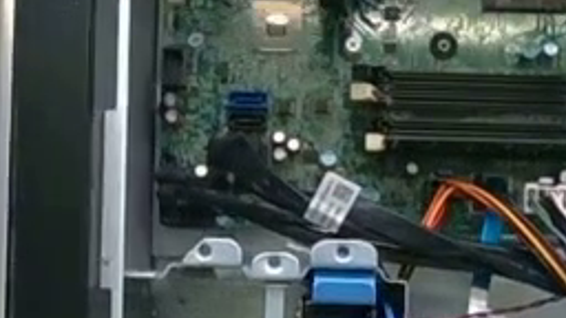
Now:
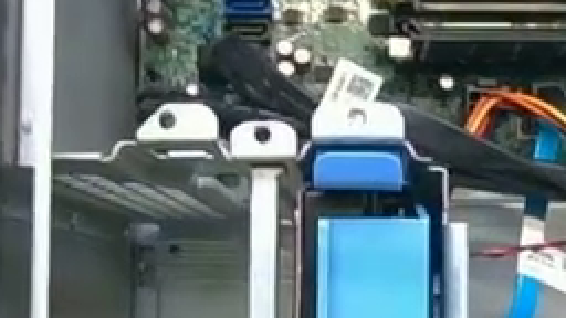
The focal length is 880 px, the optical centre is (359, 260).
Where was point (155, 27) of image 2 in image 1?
[171, 117]
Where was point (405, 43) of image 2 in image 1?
[379, 139]
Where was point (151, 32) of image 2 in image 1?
[167, 120]
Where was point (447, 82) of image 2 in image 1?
[412, 168]
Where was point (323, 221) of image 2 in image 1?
out of view
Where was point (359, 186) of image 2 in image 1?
[344, 302]
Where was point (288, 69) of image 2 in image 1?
[281, 154]
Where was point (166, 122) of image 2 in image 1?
[204, 251]
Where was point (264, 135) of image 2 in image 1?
[275, 263]
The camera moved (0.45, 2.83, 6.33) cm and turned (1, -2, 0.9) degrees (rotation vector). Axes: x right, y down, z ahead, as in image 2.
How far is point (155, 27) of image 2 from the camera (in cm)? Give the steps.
Match in image 1: (171, 117)
Lens distortion: small
Corrected for the turn = (171, 117) rotated by (-1, 2, -0.9) degrees = (201, 136)
Disparity in y = 136 − 27 = 109 px
Pixels from centre = 136 − 260 = -124 px
Depth = (focal length × move down − pixels from centre × move ahead) ÷ disparity = (880 × 2.83 − (-124) × 6.33) ÷ 109 = (2490.4 − (-784.92)) ÷ 109 = 3275.32 ÷ 109 = 30.0 cm
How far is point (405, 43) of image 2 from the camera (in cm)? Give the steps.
Match in image 1: (379, 139)
Lens distortion: small
Corrected for the turn = (379, 139) rotated by (-1, 2, -0.9) degrees = (408, 154)
Disparity in y = 154 − 43 = 111 px
Pixels from centre = 154 − 260 = -106 px
Depth = (focal length × move down − pixels from centre × move ahead) ÷ disparity = (880 × 2.83 − (-106) × 6.33) ÷ 111 = (2490.4 − (-670.98)) ÷ 111 = 3161.38 ÷ 111 = 28.5 cm
